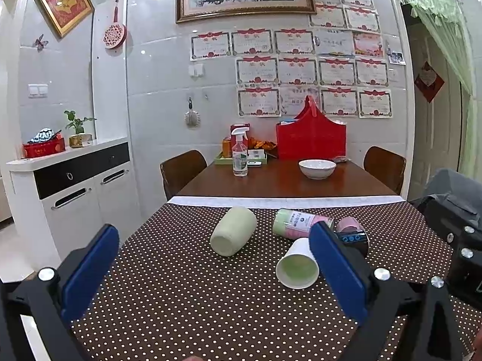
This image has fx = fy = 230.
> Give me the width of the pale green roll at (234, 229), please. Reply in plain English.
From the image, the width of the pale green roll at (234, 229) is estimated at 74mm.
